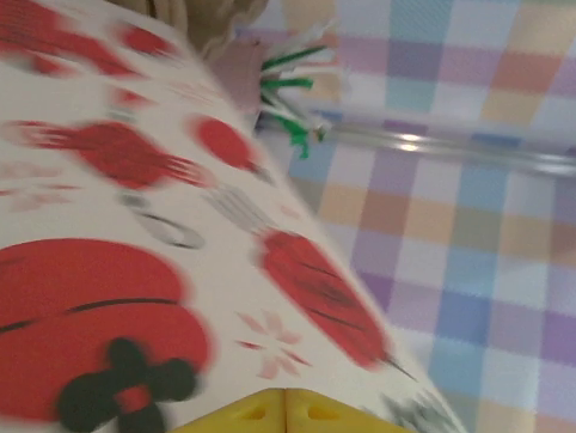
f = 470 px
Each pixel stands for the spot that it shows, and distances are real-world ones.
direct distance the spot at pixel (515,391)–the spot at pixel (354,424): 832 mm
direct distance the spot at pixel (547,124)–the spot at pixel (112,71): 853 mm
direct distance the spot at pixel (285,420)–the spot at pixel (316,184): 930 mm
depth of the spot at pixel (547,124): 852 mm
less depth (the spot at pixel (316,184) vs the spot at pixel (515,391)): The spot at pixel (515,391)
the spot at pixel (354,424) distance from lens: 72 mm
